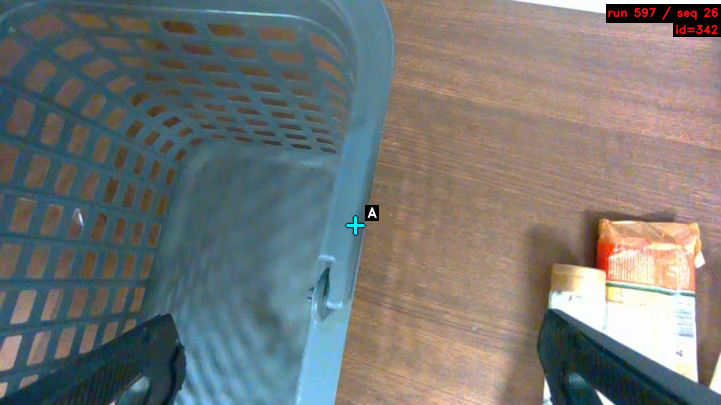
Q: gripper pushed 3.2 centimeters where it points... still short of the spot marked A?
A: Yes.
